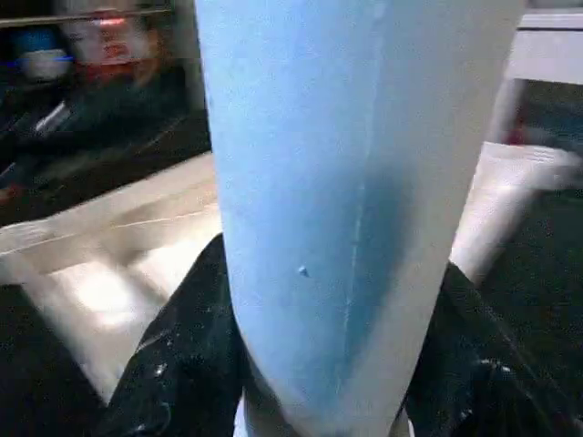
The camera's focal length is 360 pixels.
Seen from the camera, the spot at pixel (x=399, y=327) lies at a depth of 6.7 centimetres.
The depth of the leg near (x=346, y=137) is 4.8 centimetres.
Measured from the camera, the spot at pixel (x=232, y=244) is 6.6 centimetres away.
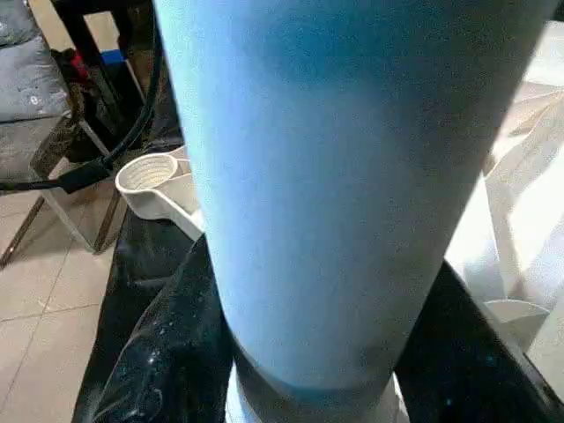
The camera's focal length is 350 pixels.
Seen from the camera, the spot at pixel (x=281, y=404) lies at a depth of 7.8 centimetres.
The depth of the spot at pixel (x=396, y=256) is 5.2 centimetres.
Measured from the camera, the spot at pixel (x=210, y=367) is 6.6 centimetres away.
